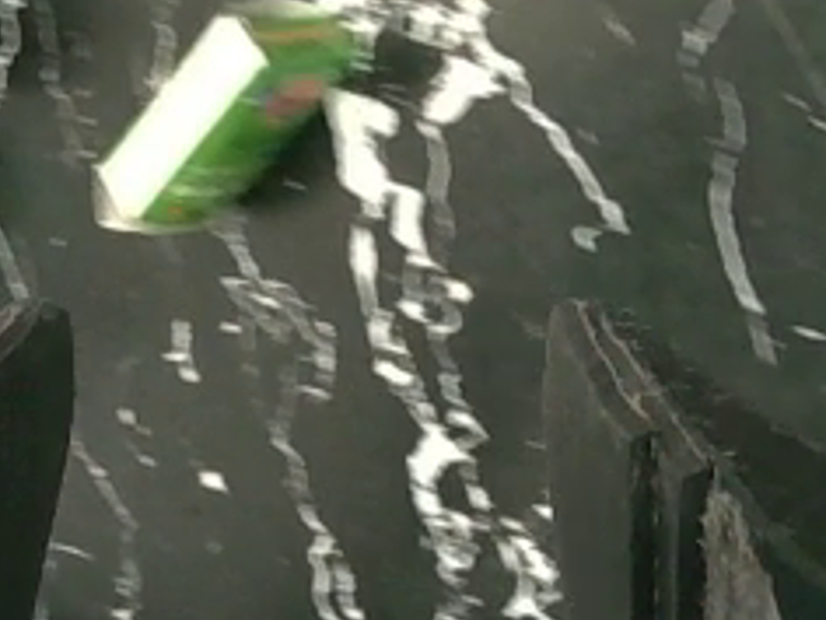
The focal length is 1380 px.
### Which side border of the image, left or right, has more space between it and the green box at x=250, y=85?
Right.

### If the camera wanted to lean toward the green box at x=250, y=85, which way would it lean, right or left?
Left.

